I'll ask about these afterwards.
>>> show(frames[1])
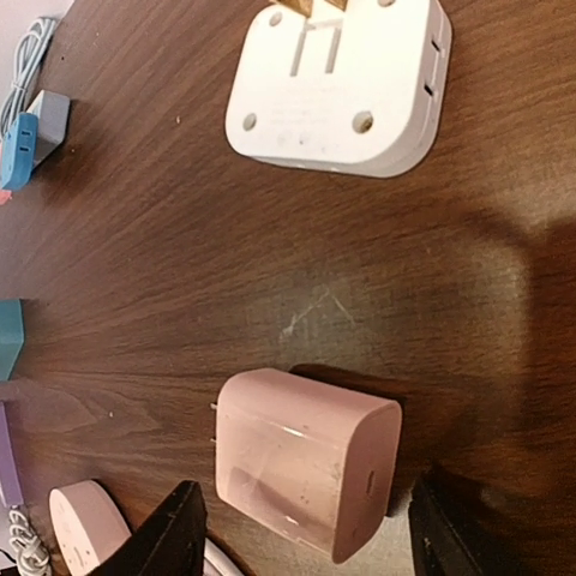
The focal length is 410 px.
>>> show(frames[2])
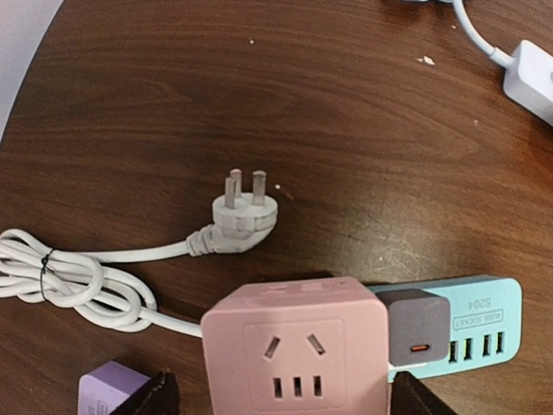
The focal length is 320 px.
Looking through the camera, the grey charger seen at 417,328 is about 0.117 metres away.
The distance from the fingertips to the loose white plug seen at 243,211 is 0.096 metres.
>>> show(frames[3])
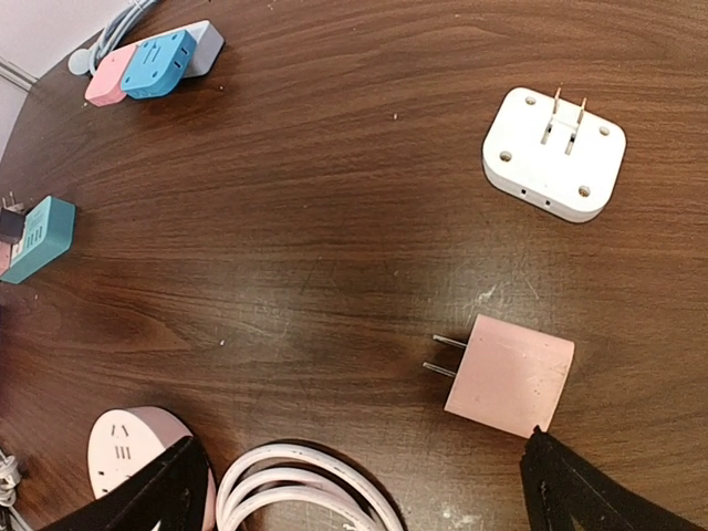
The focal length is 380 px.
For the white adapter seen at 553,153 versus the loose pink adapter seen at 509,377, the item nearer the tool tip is the loose pink adapter.
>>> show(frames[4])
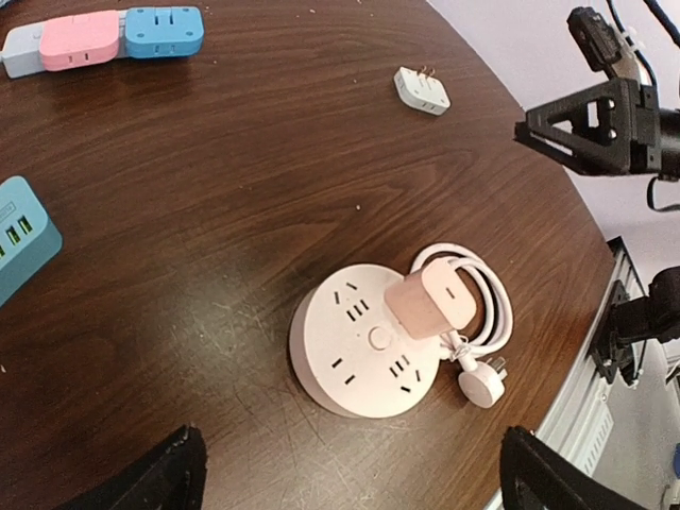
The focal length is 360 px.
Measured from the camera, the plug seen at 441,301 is 0.200 metres away.
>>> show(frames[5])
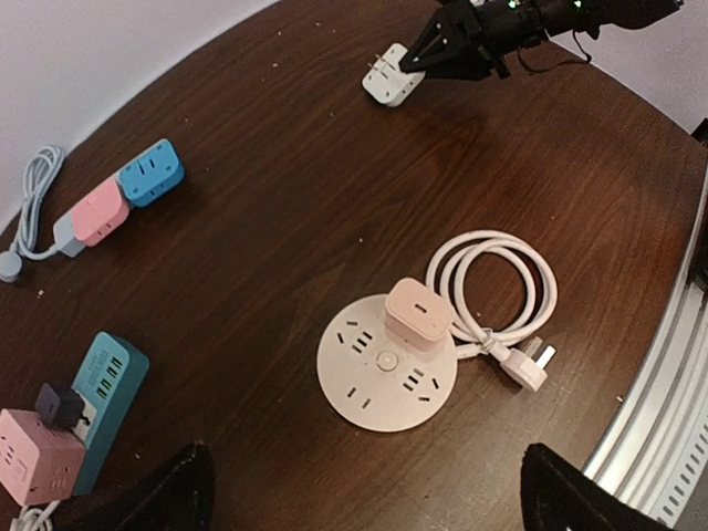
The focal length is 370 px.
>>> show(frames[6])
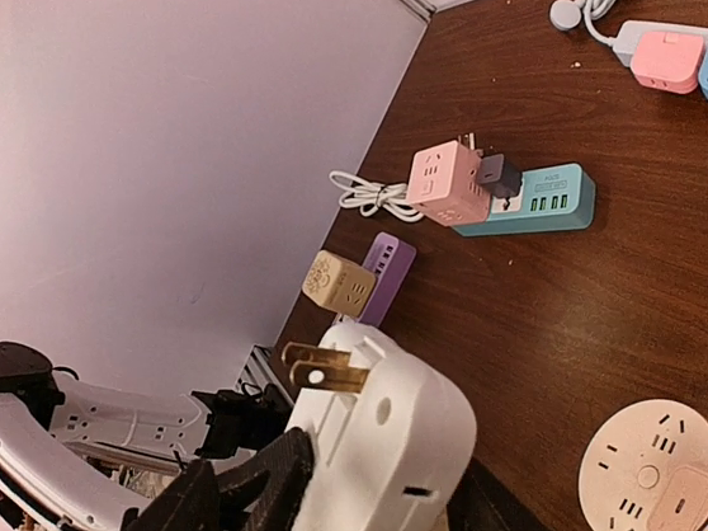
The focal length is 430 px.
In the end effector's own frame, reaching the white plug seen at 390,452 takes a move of 0.010 metres to the right, 0.025 metres up and 0.011 metres back.
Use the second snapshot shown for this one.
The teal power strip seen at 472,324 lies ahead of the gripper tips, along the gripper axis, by 0.048 metres.
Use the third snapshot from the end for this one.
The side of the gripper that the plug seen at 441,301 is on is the right.
